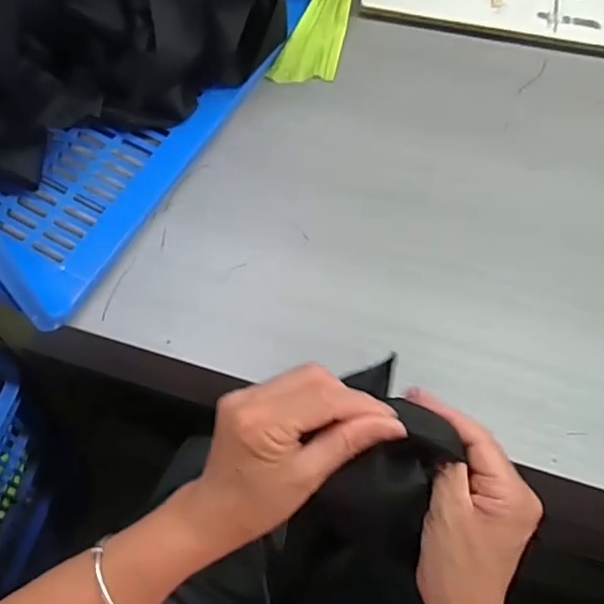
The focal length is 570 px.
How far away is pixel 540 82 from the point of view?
0.701 metres

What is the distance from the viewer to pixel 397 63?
26.87 inches

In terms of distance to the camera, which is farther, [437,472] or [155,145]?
[155,145]

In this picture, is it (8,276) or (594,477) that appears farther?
(594,477)

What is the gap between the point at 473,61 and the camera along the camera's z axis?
690mm

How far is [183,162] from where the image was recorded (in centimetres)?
56.6

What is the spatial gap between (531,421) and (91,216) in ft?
1.440

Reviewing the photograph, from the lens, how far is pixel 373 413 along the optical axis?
324 mm

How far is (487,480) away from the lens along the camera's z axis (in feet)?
1.221

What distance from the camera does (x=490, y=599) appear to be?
35.8cm

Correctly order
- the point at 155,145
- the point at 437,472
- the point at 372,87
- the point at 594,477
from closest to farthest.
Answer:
the point at 437,472, the point at 594,477, the point at 155,145, the point at 372,87

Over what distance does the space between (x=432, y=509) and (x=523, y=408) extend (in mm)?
217

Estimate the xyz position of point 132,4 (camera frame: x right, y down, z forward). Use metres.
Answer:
(-0.163, -0.279, 0.535)

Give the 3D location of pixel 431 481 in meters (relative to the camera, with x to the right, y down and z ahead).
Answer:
(0.078, 0.114, 0.376)

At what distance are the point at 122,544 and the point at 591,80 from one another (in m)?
0.683

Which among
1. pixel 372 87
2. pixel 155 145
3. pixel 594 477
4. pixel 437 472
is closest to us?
pixel 437 472

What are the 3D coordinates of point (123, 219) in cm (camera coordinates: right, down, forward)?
(-17.2, -7.7, 52.8)

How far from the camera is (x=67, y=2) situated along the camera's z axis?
53.3cm

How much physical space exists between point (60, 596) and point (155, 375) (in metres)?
0.341

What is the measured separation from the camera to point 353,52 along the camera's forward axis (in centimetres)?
68.0

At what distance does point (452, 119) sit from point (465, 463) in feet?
1.411

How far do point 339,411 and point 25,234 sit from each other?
360 millimetres
